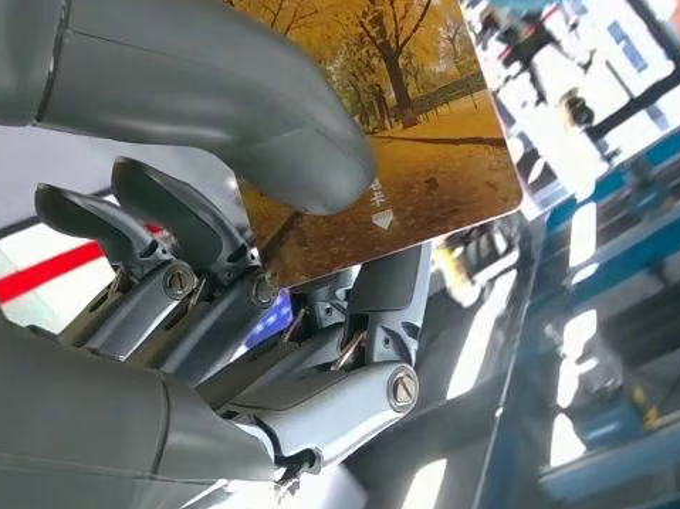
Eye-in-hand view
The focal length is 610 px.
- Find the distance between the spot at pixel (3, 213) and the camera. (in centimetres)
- The depth is 325.2 cm.
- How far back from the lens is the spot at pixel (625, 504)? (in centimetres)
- Around 236.0 cm.
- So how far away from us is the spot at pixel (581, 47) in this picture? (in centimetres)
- 406.7 cm from the camera.
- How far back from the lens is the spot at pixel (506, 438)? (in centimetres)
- Somewhere near 320.3 cm.
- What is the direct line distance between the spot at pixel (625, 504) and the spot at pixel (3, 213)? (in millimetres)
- Close to 3256 mm.
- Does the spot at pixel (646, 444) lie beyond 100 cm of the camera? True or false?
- true
